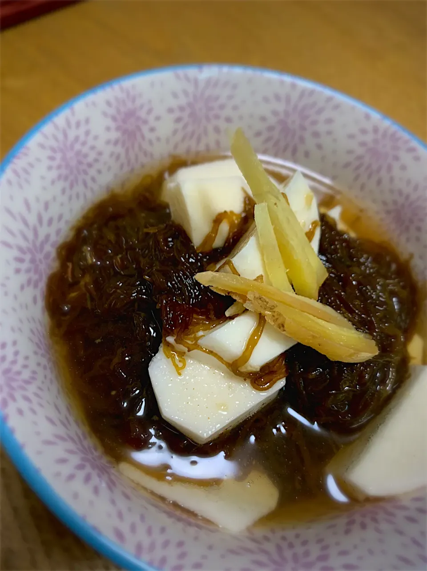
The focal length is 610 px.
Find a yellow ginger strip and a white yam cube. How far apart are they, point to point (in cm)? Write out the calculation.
Yellow ginger strip: at (281, 221), depth: about 12.0 cm
White yam cube: at (217, 497), depth: about 12.0 cm
Difference in the image plane: about 5.5 cm
Depth difference = 12.0 - 12.0 = 0.0 cm
Total distance = sqrt(difference in the image plane^2 + depth difference^2) = sqrt(5.5^2 + 0.0^2) = 5.5 cm
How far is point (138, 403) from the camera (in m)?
0.12
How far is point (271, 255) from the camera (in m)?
0.12
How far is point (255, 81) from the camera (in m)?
0.15
